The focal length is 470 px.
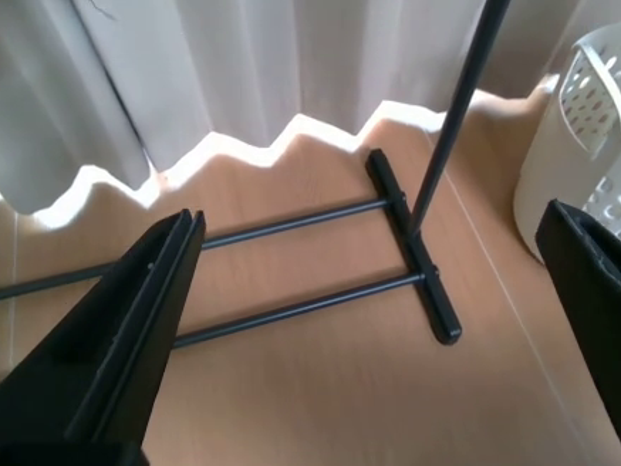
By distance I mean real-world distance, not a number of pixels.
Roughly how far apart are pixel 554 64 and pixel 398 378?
73.5cm

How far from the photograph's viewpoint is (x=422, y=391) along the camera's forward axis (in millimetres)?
740

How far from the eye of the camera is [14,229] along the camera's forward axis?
2.971 ft

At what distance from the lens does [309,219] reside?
2.927 ft

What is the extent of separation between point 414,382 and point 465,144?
0.536 metres

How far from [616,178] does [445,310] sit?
33.0 cm

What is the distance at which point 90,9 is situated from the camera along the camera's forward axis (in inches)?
23.92

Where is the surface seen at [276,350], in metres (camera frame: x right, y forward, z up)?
(-0.056, 0.782, -0.199)

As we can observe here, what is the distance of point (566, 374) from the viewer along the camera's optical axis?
0.746m

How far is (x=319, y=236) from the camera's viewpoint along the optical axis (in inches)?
35.04

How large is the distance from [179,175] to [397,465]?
67.7cm

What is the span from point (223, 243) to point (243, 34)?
0.362 metres

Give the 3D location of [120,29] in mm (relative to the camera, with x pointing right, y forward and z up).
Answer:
(-262, 660, 282)

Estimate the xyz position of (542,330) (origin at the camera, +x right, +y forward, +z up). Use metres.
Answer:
(0.407, 0.785, -0.171)

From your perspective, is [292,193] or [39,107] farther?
[292,193]

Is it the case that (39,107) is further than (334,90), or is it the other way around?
(334,90)

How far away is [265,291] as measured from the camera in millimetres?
834

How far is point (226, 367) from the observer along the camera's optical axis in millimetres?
768

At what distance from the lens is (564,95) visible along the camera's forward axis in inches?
25.31

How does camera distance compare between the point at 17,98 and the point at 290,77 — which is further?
the point at 290,77

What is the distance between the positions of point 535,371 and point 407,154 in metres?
0.499
